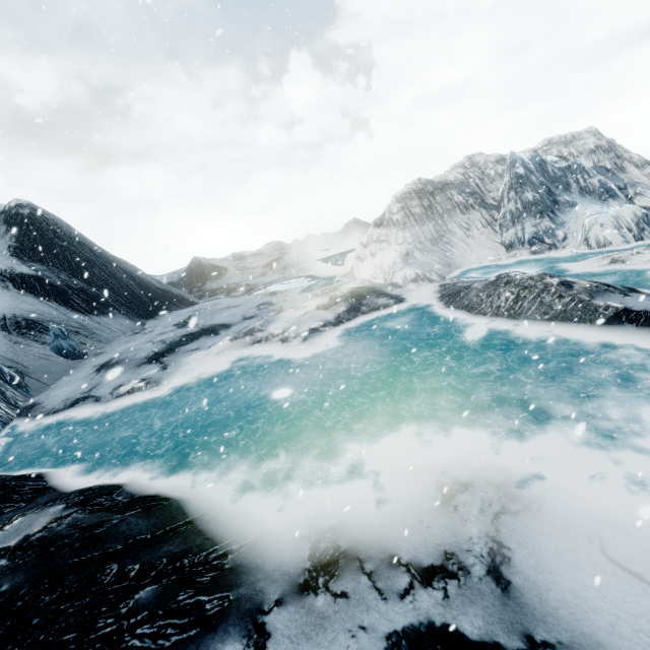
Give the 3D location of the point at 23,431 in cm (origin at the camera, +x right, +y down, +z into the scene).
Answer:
(-1026, 362, 1108)

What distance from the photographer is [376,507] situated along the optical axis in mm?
4742

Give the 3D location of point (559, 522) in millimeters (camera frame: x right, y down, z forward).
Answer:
(2815, 2375, 3908)

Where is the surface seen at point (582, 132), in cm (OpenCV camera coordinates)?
(1740, -1301, 2197)

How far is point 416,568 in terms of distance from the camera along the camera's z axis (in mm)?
3654

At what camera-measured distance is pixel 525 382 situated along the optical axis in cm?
698

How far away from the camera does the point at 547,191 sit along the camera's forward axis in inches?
734

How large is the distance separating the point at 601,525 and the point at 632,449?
1718mm

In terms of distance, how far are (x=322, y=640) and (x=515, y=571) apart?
6.93 ft

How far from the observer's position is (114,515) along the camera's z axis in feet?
17.3

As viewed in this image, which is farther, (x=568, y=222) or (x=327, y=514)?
(x=568, y=222)

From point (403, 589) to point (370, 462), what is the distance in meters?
2.31

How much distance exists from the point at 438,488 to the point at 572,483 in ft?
5.81

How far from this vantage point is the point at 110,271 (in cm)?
2433

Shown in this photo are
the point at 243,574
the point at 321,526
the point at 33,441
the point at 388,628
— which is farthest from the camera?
the point at 33,441

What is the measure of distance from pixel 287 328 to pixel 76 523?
9302mm

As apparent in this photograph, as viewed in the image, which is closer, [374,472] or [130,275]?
[374,472]

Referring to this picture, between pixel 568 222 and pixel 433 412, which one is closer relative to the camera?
pixel 433 412

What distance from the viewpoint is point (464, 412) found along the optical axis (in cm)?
652

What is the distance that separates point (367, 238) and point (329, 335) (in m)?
10.6

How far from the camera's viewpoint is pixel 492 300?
1040cm

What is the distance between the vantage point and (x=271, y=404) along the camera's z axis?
888 centimetres

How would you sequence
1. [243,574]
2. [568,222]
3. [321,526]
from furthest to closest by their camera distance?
[568,222] → [321,526] → [243,574]
